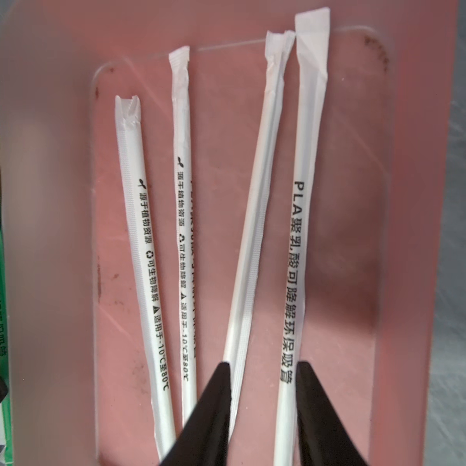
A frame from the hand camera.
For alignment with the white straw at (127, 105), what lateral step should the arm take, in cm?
Left by 8 centimetres.
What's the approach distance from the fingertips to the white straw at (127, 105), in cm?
9 centimetres.
